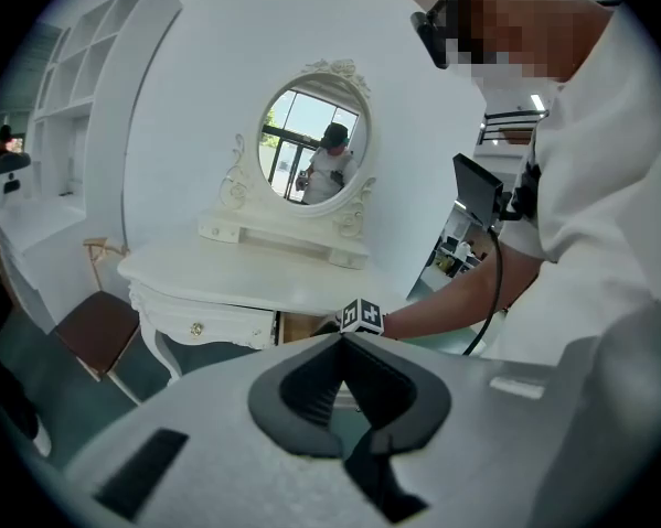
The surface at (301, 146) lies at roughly 61.7 centimeters from the camera.
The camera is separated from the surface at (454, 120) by 60.7 centimeters.
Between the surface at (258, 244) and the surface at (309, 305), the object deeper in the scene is the surface at (258, 244).
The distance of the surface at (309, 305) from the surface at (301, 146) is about 64.8 centimeters.
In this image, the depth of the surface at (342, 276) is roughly 68.4 centimeters.
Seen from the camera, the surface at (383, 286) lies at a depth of 72.9 centimeters.
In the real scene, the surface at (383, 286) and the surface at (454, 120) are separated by 101.5 centimeters, point to point.
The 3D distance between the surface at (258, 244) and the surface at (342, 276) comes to 38.3 centimeters.
